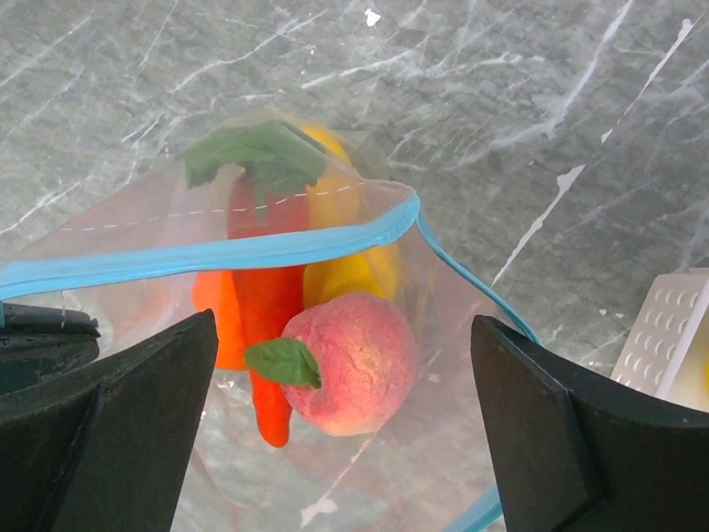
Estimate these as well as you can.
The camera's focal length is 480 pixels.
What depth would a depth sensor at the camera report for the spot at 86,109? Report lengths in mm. 382
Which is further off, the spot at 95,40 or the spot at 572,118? spot at 95,40
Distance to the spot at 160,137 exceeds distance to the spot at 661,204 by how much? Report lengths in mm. 62
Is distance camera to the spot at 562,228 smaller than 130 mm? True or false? false
